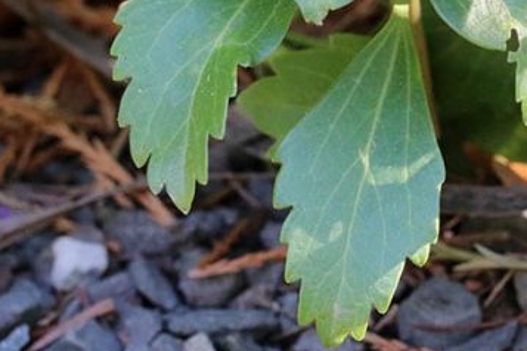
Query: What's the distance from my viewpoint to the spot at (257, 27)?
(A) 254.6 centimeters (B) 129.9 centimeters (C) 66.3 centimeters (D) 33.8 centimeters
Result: D
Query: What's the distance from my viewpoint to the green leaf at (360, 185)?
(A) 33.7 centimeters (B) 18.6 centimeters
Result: A
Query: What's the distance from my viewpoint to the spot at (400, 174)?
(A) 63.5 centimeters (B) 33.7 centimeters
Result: B
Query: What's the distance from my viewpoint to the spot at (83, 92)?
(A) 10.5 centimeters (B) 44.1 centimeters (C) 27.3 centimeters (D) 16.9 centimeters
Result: B
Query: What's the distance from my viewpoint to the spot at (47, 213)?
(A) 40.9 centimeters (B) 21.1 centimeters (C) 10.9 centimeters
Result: A
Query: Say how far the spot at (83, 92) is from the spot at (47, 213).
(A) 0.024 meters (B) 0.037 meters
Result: B
